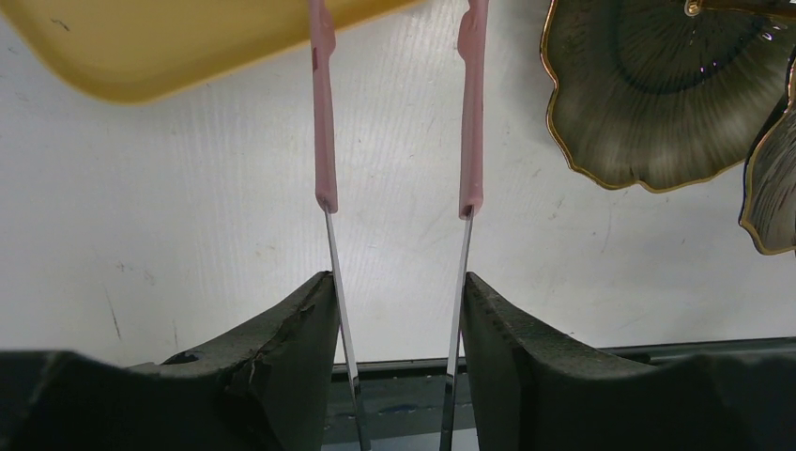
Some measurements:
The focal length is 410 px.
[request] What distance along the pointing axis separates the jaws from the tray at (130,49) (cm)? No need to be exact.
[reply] In the pointing direction, the distance still to close between the jaws and the tray at (130,49) is 12 centimeters.
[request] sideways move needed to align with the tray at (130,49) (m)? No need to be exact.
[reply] The arm's lateral step to align the jaws with the tray at (130,49) is 0.14 meters to the left.
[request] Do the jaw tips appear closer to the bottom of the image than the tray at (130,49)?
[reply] Yes.
